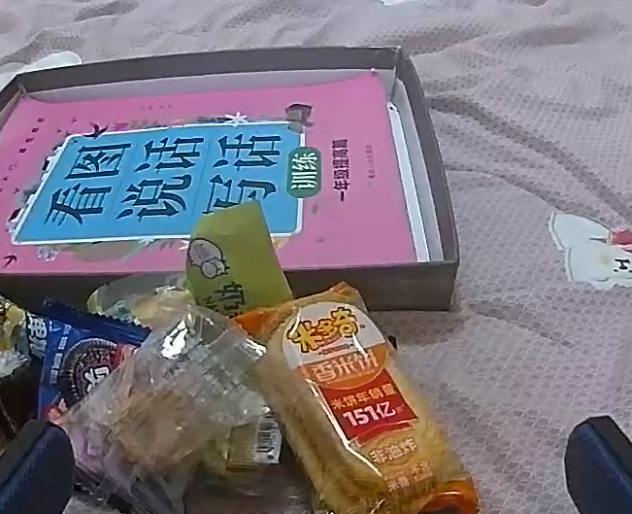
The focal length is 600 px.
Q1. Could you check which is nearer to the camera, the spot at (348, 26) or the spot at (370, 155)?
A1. The spot at (370, 155).

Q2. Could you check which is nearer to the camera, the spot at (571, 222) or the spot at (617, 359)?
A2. The spot at (617, 359).

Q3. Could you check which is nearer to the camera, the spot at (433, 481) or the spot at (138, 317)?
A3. The spot at (433, 481).

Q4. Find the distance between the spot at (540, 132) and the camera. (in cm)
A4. Approx. 35.0cm.

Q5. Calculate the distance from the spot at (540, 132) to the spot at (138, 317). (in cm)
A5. Approx. 26.3cm.

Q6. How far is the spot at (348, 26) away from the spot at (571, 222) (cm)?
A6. Approx. 26.3cm.

